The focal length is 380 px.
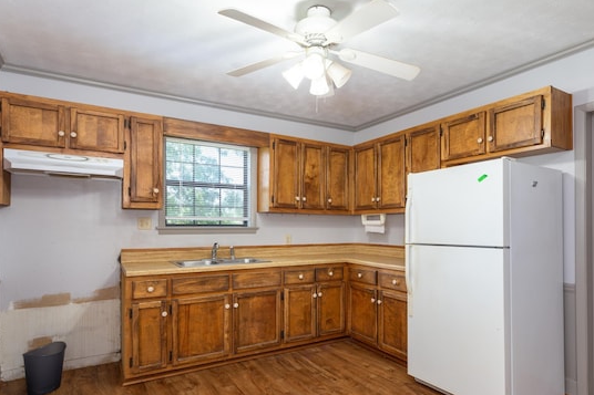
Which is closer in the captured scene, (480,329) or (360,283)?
(480,329)

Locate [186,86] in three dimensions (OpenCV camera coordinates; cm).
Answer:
(-101, -101, 352)

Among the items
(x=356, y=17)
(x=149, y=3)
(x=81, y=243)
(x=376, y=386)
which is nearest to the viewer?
(x=356, y=17)

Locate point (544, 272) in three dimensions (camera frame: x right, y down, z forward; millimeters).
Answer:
(1731, 526, 2579)

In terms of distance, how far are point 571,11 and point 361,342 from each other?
10.5 ft

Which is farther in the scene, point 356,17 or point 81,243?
point 81,243

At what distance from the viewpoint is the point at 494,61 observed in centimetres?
290

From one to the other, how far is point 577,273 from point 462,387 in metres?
1.17

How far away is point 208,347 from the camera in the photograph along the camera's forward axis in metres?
3.24

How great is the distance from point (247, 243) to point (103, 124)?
1.79m

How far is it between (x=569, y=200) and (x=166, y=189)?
344cm

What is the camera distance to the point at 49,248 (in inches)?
128

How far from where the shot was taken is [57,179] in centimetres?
332

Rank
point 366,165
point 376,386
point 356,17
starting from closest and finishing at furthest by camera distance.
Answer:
point 356,17
point 376,386
point 366,165

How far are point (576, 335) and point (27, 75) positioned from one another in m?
4.70

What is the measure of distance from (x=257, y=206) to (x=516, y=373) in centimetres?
280

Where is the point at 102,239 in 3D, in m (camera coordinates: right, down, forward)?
(-1.75, 0.38, 3.45)

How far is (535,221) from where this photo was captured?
2531 millimetres

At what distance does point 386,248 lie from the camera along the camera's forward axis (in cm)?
436

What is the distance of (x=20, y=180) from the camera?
3.17m

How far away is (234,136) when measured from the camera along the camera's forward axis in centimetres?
392

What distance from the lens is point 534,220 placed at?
2521mm
